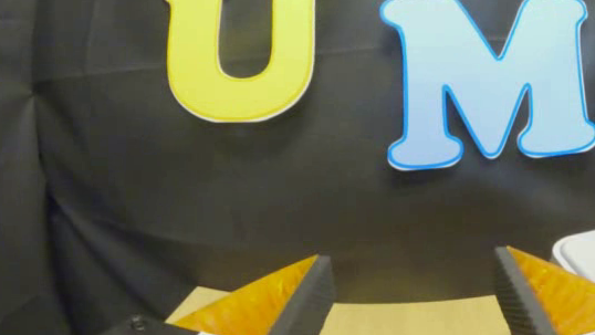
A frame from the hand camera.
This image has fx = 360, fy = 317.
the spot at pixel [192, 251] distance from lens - 776 mm
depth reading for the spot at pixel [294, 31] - 581 mm
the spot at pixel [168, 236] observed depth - 788 mm
